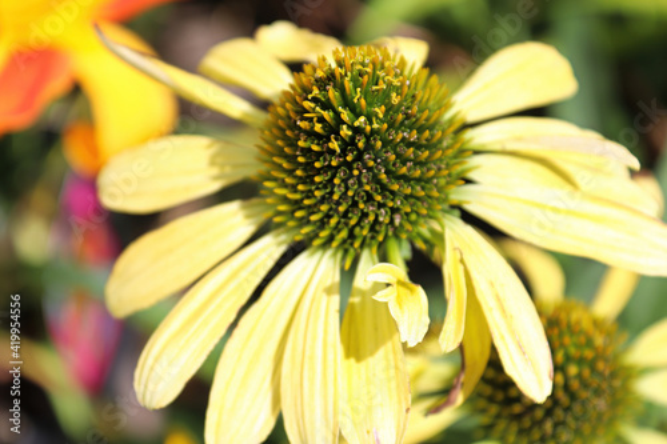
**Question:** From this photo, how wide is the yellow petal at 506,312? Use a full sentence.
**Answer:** The real width of the yellow petal at 506,312 is roughly 0.4in.

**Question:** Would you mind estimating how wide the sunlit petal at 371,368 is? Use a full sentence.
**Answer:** Width-wise, the sunlit petal at 371,368 comes in at 0.4in.

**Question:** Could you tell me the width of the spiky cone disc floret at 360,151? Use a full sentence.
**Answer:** The real-world width of the spiky cone disc floret at 360,151 is close to 1.2in.

